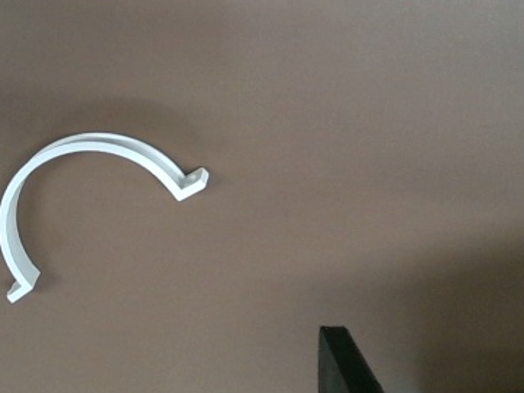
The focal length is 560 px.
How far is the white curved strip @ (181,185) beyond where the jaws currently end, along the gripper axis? 26.9 cm from the fingertips.
